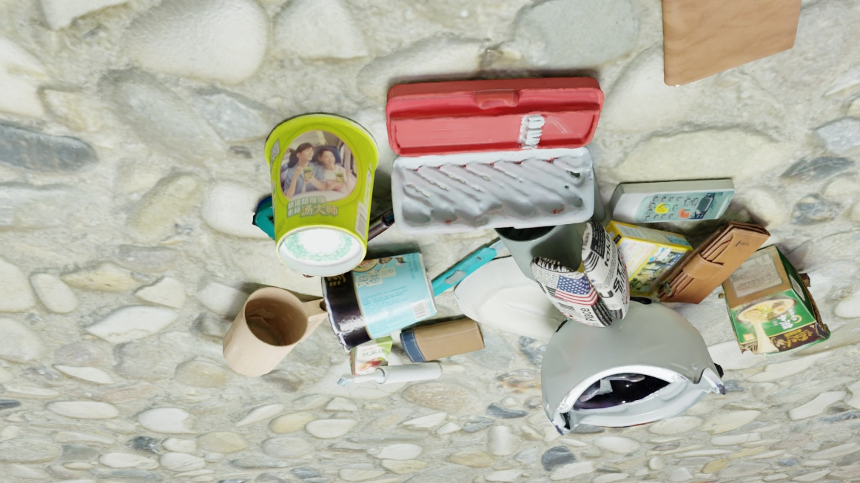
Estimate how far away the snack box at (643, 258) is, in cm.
82.2
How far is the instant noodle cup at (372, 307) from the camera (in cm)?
82.0
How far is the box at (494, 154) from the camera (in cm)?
65.1
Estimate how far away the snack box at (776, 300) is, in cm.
90.3
